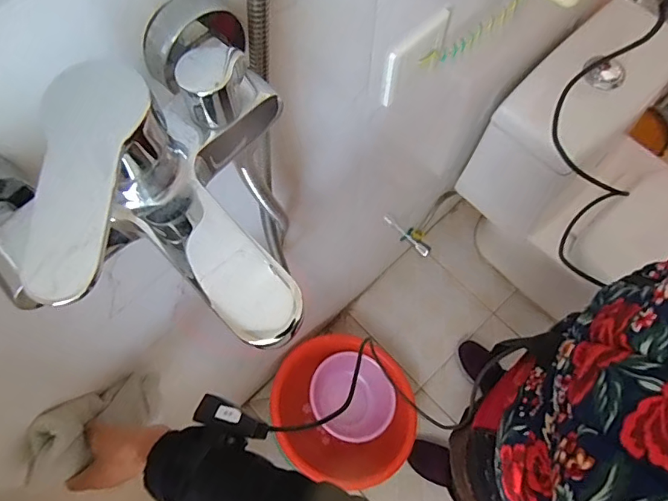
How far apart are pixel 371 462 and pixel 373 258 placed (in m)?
0.56

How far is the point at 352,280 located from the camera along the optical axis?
1420 millimetres

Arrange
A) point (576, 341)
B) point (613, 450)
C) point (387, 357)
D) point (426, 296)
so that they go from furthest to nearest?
point (426, 296) → point (387, 357) → point (576, 341) → point (613, 450)

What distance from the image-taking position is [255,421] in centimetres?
46.4

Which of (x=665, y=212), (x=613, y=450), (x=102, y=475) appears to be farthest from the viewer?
(x=665, y=212)

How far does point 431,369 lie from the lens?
1390 mm

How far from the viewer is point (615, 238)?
1150 millimetres

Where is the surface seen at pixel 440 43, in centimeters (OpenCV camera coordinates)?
(11.9, -23.3, 54.6)

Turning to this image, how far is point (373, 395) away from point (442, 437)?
20.6cm

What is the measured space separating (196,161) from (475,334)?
51.40 inches

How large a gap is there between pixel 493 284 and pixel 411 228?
34.9cm

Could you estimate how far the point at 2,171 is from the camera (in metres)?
0.23

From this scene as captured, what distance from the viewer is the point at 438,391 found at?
134.9 cm

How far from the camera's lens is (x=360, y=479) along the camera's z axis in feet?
3.62

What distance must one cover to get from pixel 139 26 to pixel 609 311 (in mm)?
317

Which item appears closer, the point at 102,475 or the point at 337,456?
the point at 102,475

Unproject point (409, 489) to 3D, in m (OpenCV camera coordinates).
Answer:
(0.191, 0.609, 1.231)

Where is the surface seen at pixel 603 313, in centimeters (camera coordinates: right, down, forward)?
(16.4, 3.9, 30.2)

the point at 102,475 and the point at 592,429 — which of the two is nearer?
the point at 592,429

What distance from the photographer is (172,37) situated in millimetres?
267

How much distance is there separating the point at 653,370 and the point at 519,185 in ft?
2.75

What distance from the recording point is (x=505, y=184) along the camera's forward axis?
1031mm

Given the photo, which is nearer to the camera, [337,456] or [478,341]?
[337,456]
